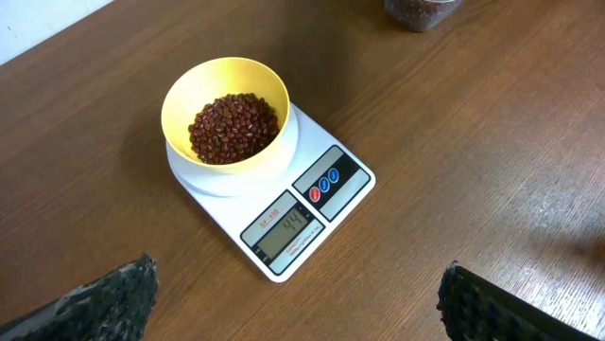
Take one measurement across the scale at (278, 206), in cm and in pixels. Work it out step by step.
Actual size ≈ 15.1 cm
Edge pixels: (216, 221), (315, 122)
Size in pixels = √((315 - 216)² + (221 - 122)²) = 140 px
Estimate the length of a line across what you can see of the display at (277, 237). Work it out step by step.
Actual size ≈ 5.1 cm
Edge pixels: (264, 252), (300, 215)
Size in pixels = √((300 - 264)² + (252 - 215)²) = 52 px
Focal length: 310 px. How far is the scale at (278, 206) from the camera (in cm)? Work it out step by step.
Distance from the camera = focal length · actual size / size in pixels = 310 · 15.1 / 140 = 33.4 cm
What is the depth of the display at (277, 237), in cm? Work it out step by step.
Distance from the camera = focal length · actual size / size in pixels = 310 · 5.1 / 52 = 30.4 cm
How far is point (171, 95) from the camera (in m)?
0.294
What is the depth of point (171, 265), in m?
0.312
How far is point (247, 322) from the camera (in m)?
0.290
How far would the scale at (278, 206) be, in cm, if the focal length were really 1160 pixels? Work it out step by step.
Distance from the camera = focal length · actual size / size in pixels = 1160 · 15.1 / 140 = 125.1 cm
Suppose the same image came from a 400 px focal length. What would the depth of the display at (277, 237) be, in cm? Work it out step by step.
Distance from the camera = focal length · actual size / size in pixels = 400 · 5.1 / 52 = 39.2 cm
